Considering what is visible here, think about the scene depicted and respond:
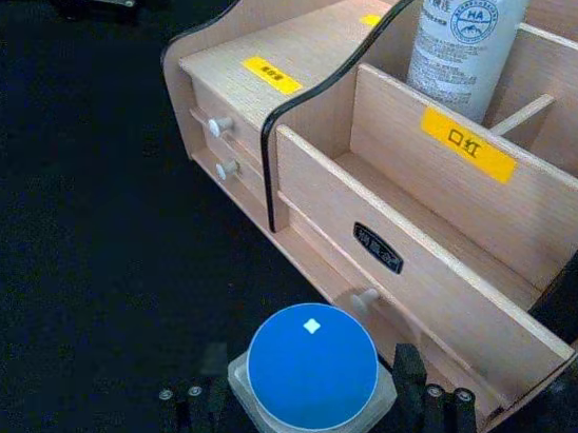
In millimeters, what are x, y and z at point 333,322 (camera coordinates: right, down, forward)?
(19, 46, 178)

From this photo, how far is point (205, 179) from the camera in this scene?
323 millimetres

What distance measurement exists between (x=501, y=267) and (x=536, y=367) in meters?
0.07

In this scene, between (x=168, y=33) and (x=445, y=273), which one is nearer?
(x=445, y=273)

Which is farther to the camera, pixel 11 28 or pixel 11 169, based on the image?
pixel 11 28

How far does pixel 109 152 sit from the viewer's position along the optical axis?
1.148 feet

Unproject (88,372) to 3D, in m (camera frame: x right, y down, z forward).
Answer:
(-0.110, 0.085, 0.224)

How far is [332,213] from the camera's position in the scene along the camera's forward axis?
0.685ft

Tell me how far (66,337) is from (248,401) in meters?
0.12

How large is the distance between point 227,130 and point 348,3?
0.16m

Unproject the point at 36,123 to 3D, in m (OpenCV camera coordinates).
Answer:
(-0.231, -0.085, 0.380)

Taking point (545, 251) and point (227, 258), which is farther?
point (227, 258)

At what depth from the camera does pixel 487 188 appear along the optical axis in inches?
7.58

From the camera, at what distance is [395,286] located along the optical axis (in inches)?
7.59

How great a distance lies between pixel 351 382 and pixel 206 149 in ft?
0.75

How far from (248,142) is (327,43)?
0.10 m

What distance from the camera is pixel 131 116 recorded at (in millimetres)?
383

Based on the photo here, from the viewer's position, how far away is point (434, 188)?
8.74 inches

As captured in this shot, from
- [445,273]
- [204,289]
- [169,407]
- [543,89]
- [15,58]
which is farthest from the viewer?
[15,58]

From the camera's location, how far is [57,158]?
347 millimetres

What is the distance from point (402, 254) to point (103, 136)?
295mm

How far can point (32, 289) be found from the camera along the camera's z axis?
10.28 inches

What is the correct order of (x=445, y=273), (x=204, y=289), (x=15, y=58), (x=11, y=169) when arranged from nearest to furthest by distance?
1. (x=445, y=273)
2. (x=204, y=289)
3. (x=11, y=169)
4. (x=15, y=58)
